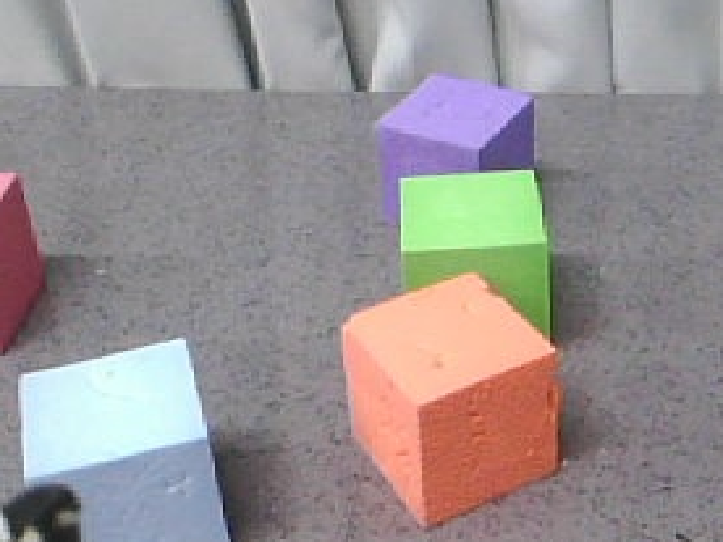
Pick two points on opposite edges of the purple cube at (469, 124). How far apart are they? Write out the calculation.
Physical span ≈ 8.0 cm
Edges: (380, 162), (530, 100)
Apparent span = √((530 − 380)² + (162 − 100)²) = 162 px
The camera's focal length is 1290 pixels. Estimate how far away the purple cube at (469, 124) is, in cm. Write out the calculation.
Depth = focal length × physical span / apparent span = 1290 × 8.0 / 162 = 63.7 cm
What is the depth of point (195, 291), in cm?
61.3
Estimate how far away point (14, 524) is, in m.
0.103
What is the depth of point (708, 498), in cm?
48.9
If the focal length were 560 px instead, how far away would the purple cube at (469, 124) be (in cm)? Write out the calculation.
Depth = focal length × physical span / apparent span = 560 × 8.0 / 162 = 27.7 cm
